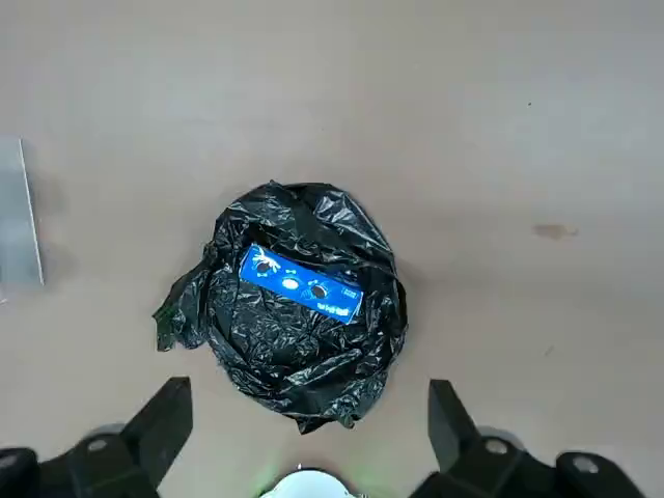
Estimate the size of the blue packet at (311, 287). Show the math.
Actual span: about 17.9 cm
Edges: (244, 259), (358, 308)
Span in pixels = sqrt((358 - 244)^2 + (308 - 259)^2) = 124 px
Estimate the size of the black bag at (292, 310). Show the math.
Actual span: about 35.5 cm
Edges: (245, 392), (355, 202)
Span in pixels = sqrt((355 - 245)^2 + (392 - 202)^2) = 220 px
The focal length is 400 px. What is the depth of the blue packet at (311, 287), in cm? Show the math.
Depth = focal length * actual span / span in pixels = 400 * 17.9 / 124 = 57.7 cm
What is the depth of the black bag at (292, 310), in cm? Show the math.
Depth = focal length * actual span / span in pixels = 400 * 35.5 / 220 = 64.5 cm
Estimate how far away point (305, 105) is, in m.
0.580
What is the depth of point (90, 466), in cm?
8.9
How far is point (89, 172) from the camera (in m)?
0.607
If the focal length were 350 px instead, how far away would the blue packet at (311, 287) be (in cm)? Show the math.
Depth = focal length * actual span / span in pixels = 350 * 17.9 / 124 = 50.5 cm
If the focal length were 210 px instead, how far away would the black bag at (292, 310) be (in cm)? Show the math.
Depth = focal length * actual span / span in pixels = 210 * 35.5 / 220 = 33.9 cm
